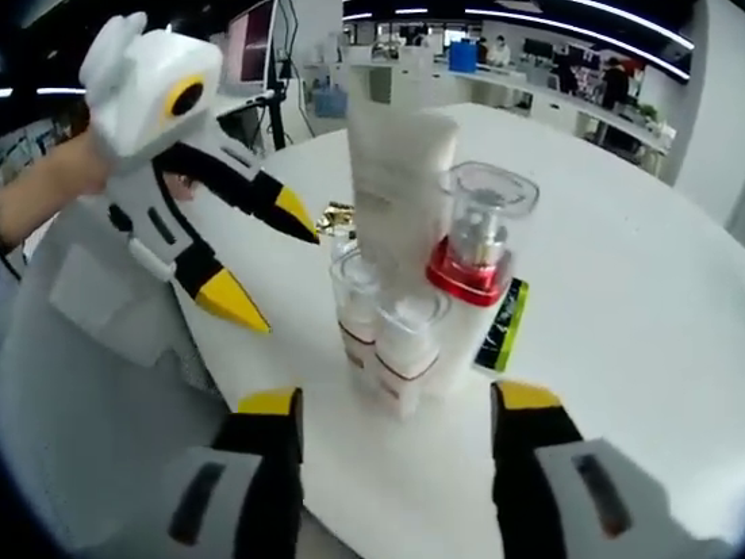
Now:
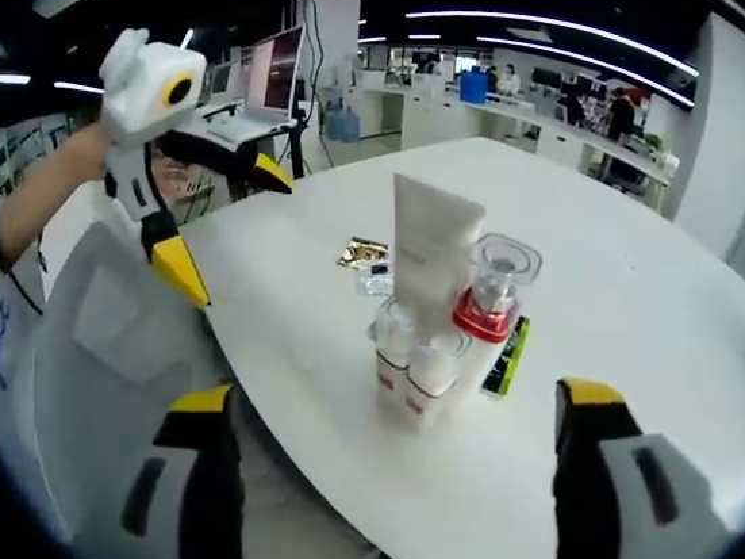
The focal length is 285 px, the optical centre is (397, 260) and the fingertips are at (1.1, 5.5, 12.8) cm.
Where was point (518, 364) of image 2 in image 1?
[516, 334]
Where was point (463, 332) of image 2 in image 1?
[439, 292]
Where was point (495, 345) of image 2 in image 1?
[484, 309]
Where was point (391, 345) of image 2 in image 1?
[352, 314]
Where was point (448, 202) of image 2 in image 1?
[411, 122]
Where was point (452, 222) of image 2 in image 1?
[417, 148]
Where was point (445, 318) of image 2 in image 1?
[417, 275]
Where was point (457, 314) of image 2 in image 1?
[432, 269]
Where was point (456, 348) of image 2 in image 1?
[431, 313]
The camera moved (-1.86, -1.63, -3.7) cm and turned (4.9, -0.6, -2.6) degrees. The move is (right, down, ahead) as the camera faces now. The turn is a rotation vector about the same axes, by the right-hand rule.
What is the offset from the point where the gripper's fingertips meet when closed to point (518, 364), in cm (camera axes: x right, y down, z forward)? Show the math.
Same point in image 1: (516, 334)
Lens distortion: too large to triangulate
Depth by eye ≈ 26.9 cm
Right of the camera ≈ 12.8 cm
Down from the camera ≈ 11.1 cm
Offset = (right, down, depth) - fingertips = (12.8, 11.1, 26.9) - (1.1, 5.5, 12.8) = (11.7, 5.6, 14.1) cm
Between the fingers? no
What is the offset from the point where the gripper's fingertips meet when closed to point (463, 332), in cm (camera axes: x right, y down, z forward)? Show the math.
Same point in image 1: (439, 292)
Lens distortion: too large to triangulate
Depth by eye ≈ 15.8 cm
Right of the camera ≈ 3.8 cm
Down from the camera ≈ 4.2 cm
Offset = (right, down, depth) - fingertips = (3.8, 4.2, 15.8) - (1.1, 5.5, 12.8) = (2.7, -1.3, 3.0) cm
Between the fingers? no
